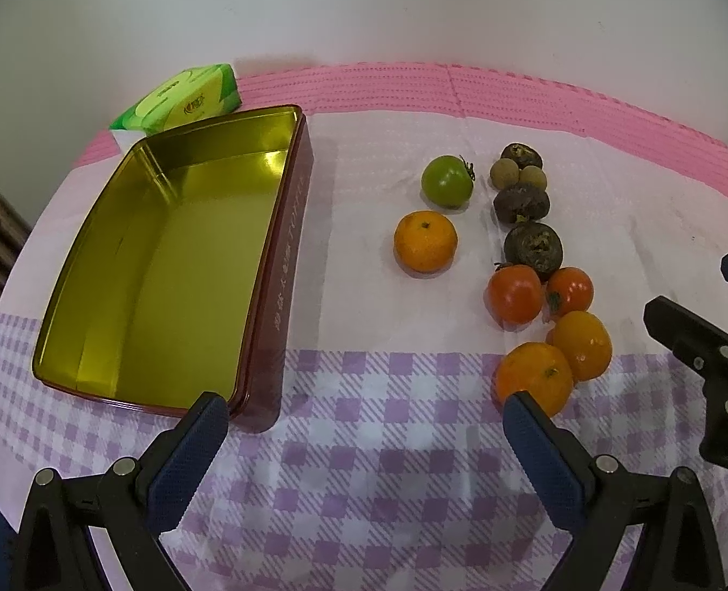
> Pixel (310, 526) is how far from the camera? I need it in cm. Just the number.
13.8
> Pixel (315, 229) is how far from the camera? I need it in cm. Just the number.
22.9
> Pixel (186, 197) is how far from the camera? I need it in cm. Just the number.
25.8
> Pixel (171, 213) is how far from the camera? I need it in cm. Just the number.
25.0
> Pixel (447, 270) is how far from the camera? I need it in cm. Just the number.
20.6
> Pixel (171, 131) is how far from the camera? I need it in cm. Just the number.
24.0
